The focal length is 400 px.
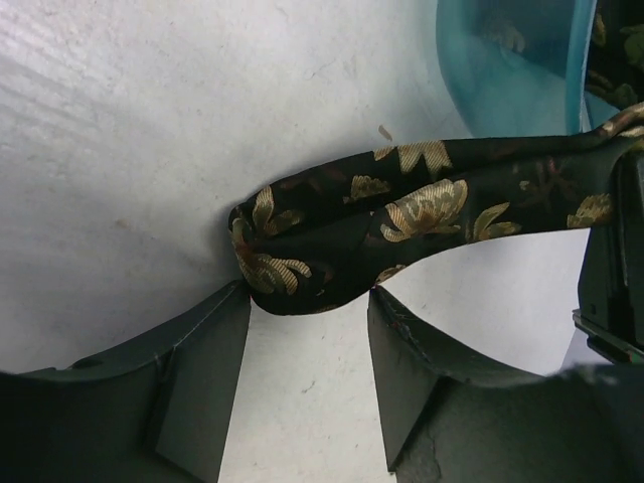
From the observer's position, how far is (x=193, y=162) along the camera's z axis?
0.125m

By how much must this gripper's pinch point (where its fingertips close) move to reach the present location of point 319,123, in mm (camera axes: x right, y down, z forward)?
(5, -66, 8)

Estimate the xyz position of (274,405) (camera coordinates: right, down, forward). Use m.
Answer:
(-0.021, 0.074, 0.185)

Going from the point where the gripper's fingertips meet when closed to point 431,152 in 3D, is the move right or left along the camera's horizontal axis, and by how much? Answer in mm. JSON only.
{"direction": "right", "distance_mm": 44}

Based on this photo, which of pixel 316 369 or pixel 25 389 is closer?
pixel 25 389

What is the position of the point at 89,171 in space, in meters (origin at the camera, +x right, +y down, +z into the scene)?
(-0.062, -0.020, 0.105)

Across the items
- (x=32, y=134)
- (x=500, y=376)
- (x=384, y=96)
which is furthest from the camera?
(x=384, y=96)

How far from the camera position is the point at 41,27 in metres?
0.090

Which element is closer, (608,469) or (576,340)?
(608,469)

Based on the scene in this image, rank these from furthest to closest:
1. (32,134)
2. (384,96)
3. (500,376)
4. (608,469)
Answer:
(384,96) > (32,134) > (500,376) > (608,469)

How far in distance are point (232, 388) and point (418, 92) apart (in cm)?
16.0

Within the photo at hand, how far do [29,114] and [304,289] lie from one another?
89 mm

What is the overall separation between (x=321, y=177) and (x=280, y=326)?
0.227 ft

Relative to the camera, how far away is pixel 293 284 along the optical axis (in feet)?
0.439

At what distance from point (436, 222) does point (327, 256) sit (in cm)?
3.9

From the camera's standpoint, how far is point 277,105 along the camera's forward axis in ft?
0.463

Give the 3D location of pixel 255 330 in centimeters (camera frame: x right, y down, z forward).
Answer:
(-2.7, 3.5, 16.3)

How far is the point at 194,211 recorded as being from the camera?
130mm

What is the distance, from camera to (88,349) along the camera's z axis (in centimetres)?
11.8

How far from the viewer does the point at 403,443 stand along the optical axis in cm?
8.7

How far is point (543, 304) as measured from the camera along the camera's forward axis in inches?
19.33

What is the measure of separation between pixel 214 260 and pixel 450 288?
19.6 cm

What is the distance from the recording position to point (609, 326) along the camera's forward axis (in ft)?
0.592

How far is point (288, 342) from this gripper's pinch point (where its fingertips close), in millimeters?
42

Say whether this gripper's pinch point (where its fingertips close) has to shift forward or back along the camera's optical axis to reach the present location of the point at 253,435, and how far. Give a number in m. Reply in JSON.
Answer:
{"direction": "forward", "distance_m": 0.031}

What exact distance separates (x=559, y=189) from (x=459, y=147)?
0.040 meters

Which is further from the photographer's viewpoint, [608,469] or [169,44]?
[169,44]
